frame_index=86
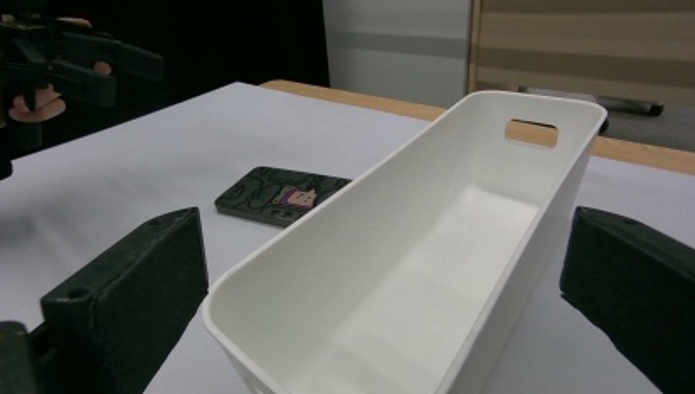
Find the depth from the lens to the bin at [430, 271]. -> The depth is 26.6 centimetres.
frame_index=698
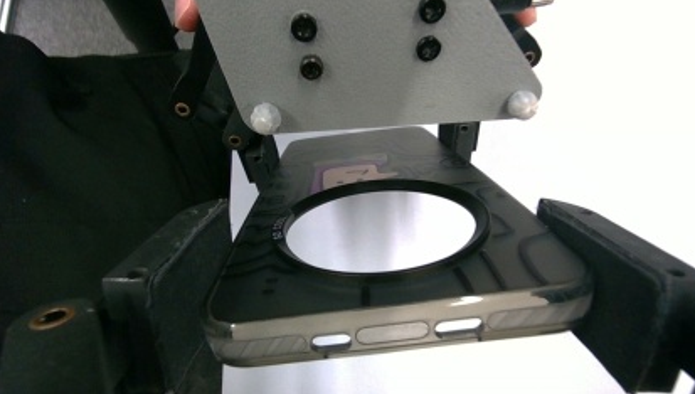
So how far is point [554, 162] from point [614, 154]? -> I get 4.1 centimetres.
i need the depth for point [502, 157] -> Estimated at 23.7 centimetres.
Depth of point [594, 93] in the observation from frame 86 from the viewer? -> Somewhere near 126.9 centimetres.
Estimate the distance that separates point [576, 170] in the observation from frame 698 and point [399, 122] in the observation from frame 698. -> Roughly 20.6 centimetres.
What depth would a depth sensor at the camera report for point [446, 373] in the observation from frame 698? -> Roughly 21.0 centimetres from the viewpoint.
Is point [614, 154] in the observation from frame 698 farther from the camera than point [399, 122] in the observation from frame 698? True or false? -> True
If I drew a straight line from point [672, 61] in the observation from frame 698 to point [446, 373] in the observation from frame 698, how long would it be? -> Around 26.1 centimetres, point to point.
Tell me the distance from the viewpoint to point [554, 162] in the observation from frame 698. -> The camera is 23.6 centimetres from point [554, 162] in the observation from frame 698.
